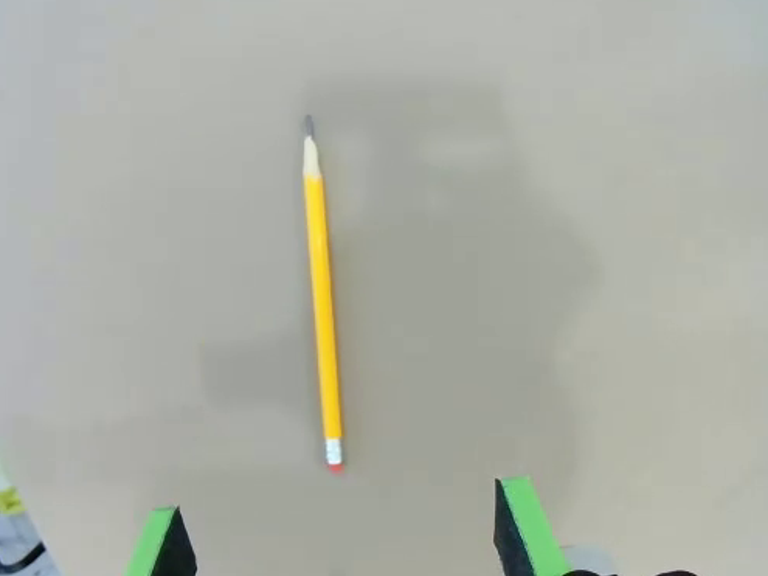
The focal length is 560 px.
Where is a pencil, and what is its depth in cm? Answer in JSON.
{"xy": [309, 157], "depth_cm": 22.6}
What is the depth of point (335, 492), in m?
0.273
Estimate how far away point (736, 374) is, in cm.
22.3
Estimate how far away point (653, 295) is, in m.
0.221
